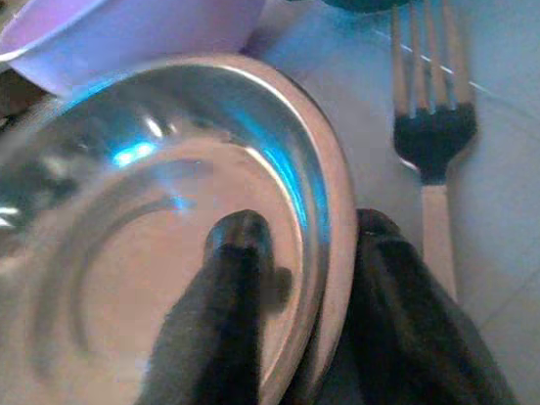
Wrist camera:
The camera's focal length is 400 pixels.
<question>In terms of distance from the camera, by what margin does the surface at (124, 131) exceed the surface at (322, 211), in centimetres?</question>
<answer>7.7 cm</answer>
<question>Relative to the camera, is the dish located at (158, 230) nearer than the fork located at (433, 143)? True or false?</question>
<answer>false</answer>
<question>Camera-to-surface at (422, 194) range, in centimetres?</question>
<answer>11.2 cm</answer>
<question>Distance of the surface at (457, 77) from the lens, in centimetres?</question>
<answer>12.8 cm</answer>
